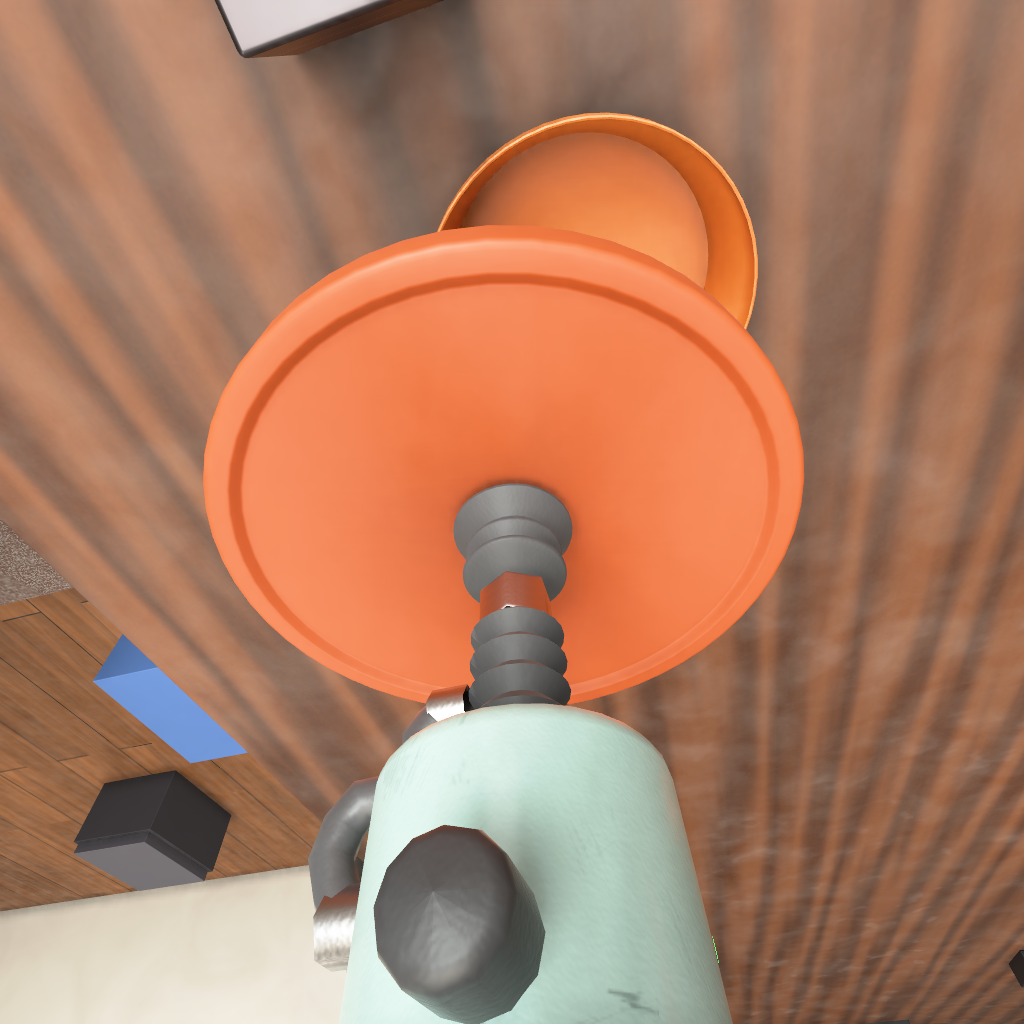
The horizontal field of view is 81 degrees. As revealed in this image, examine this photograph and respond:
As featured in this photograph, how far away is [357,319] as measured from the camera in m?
0.098

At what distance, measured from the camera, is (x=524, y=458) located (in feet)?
0.380

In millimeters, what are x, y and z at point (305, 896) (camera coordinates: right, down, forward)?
(-778, 1449, 2238)

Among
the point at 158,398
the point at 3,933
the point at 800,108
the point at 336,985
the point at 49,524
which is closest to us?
the point at 800,108

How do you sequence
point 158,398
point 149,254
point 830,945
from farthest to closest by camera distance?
point 830,945 > point 158,398 > point 149,254

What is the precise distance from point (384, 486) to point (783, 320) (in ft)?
0.687

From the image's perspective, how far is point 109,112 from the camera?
202 mm

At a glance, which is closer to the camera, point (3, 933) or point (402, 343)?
point (402, 343)

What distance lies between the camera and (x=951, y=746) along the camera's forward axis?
0.474 meters

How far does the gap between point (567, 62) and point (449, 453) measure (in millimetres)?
163

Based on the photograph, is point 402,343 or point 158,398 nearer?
point 402,343

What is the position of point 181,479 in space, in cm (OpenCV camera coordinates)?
(-16.5, -1.6, 29.6)

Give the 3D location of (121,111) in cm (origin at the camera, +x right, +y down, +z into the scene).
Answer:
(-13.3, -13.6, 20.2)

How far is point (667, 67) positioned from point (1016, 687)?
47.2cm

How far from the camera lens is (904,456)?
0.980 ft

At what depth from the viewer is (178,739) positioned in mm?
1278

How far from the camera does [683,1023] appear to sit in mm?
50

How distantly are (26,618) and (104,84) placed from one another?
1.648 m

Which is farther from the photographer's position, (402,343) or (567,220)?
(567,220)

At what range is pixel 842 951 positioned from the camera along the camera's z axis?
2.601ft

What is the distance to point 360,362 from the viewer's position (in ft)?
0.337

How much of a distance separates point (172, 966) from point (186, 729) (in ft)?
5.298
